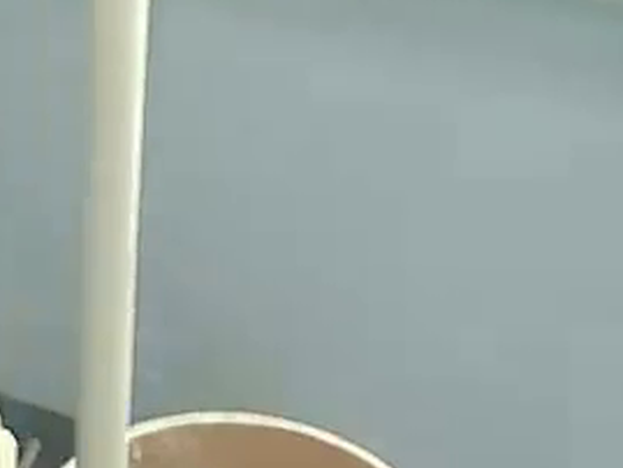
Query: How far is the pale wall at 582,232 away from the point at 441,364 (centimeters)?
Result: 7.4 cm
Query: Please tell me the depth of the pale wall at 582,232 as seen from the camera. In centimeters, please.
Result: 36.8 cm
Query: Estimate the true distance between the point at 198,327 and the point at 253,207. In centimeters, please.
Result: 6.2 cm
Query: Can you tell if the point at 251,49 is more than 60 cm away from the camera?
Result: no
Query: The point at 253,207: more than 20 cm from the lens or not?
Result: yes
Query: how far away is the point at 200,174 from the camera in this shot
In centimeters, please.
Result: 40.1 cm
Query: I want to know how far the point at 200,174 is from the point at 251,49. In centimeters, please.
Result: 5.3 cm
